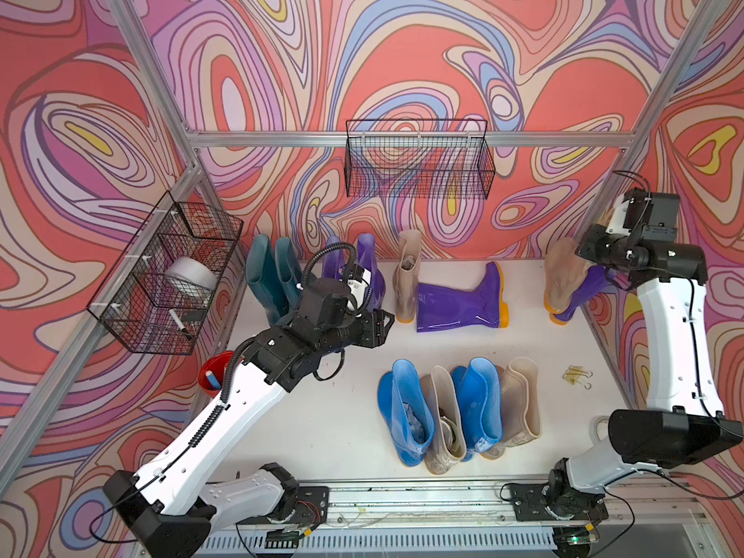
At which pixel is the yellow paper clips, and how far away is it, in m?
(574, 375), 0.931 m
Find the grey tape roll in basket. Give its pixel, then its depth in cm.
(192, 270), 74.9 cm
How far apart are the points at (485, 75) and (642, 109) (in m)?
0.41
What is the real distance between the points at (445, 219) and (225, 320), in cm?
79.6
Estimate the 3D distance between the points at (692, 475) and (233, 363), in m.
1.00
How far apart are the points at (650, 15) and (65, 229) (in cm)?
122.7
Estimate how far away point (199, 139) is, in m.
0.89
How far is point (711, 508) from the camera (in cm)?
72.6
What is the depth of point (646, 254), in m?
0.49
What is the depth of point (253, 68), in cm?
80.4
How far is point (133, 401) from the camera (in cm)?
74.1
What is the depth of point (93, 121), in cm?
64.1
